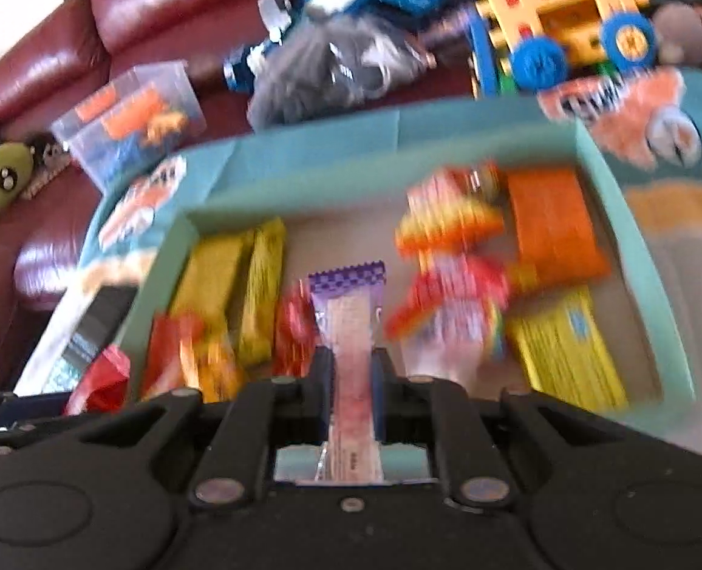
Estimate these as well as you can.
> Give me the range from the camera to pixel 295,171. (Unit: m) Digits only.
0.494
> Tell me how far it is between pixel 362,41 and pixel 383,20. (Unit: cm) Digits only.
12.1
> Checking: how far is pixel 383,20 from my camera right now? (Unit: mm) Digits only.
665
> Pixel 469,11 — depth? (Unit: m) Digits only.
0.625
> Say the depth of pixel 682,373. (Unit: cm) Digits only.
18.4
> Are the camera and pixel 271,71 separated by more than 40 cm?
Yes
